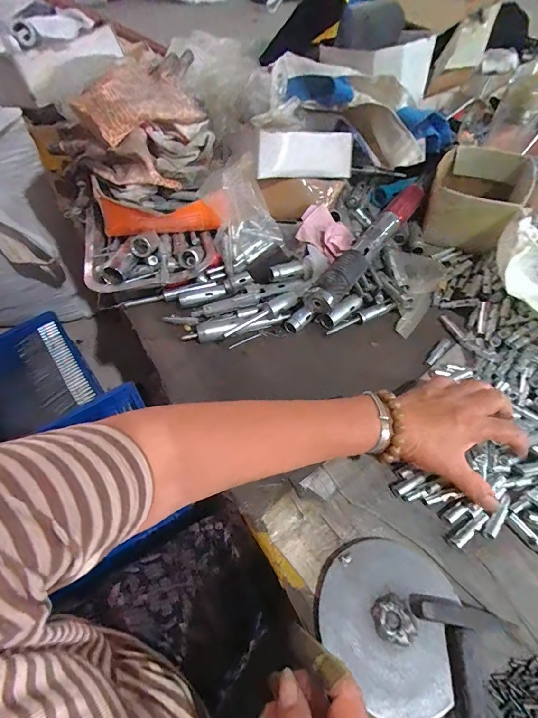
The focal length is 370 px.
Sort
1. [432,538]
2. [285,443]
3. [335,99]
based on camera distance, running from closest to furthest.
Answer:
1. [285,443]
2. [432,538]
3. [335,99]

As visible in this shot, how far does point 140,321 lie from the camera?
52.9 centimetres

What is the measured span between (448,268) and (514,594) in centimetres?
43.7

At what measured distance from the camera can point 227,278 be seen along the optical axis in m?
0.562

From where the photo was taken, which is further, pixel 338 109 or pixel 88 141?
pixel 338 109

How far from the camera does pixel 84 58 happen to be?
0.505 metres

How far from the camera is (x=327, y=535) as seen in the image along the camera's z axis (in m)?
0.370

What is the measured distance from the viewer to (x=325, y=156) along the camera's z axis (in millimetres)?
579

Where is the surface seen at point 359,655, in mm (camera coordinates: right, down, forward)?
(75, 246, 307)

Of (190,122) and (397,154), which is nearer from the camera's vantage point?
(190,122)

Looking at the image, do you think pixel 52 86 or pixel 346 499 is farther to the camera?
pixel 52 86

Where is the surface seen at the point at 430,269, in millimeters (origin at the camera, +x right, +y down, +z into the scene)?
(241, -134, 553)

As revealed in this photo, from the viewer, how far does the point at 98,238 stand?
551mm

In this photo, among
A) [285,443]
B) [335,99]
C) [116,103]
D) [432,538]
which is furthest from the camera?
[335,99]

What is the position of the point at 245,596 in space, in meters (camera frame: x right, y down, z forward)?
(-0.031, 0.311, 0.485)

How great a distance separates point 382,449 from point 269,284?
293mm

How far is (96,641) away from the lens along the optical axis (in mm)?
326

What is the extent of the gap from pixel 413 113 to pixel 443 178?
0.600ft

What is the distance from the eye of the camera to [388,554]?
355 mm

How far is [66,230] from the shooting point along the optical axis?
0.976 metres

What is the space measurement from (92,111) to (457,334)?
0.558 m

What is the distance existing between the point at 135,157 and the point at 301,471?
470 millimetres

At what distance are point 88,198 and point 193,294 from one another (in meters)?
0.233
